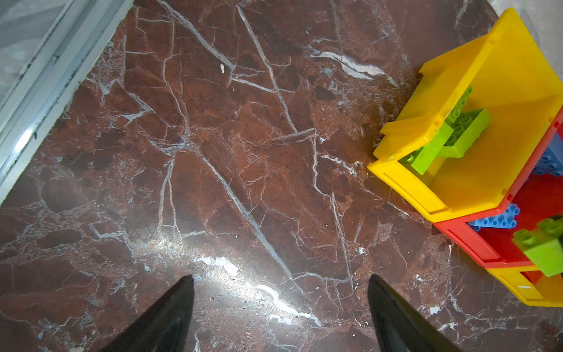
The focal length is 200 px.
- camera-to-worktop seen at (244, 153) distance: 0.233 meters
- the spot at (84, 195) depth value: 0.208 meters
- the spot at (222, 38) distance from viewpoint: 0.214 meters
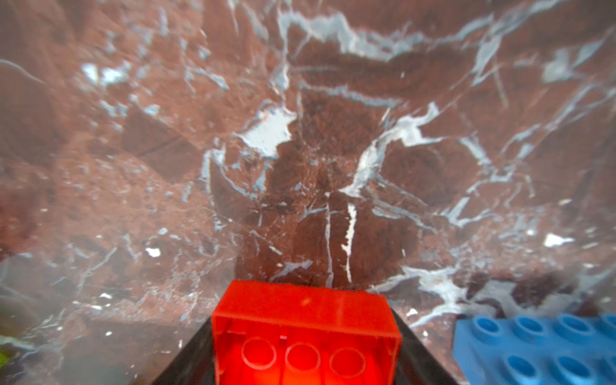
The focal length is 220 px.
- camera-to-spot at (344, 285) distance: 0.100 meters
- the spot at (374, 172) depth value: 0.084 meters
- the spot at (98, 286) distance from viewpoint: 0.114 meters
